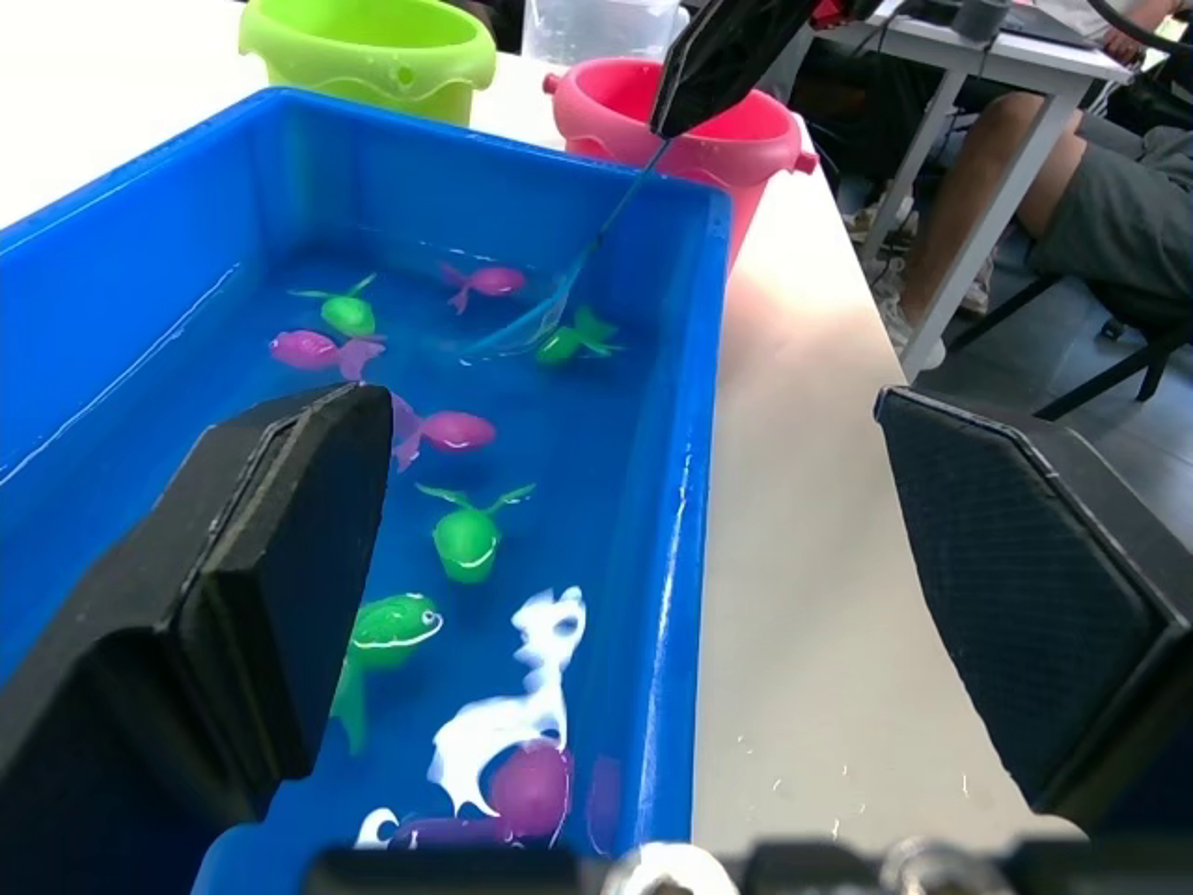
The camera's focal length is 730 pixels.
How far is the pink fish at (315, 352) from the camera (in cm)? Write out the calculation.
Actual span ≈ 3.7 cm
Edge pixels: (270, 345), (368, 361)
Apparent span = √((368 − 270)² + (361 − 345)²) = 99 px
Distance = focal length × actual span ÷ apparent span = 730 × 3.7 ÷ 99 = 27.3 cm
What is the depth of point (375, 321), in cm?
29.9
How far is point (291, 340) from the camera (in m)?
0.280
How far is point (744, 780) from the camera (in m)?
0.194
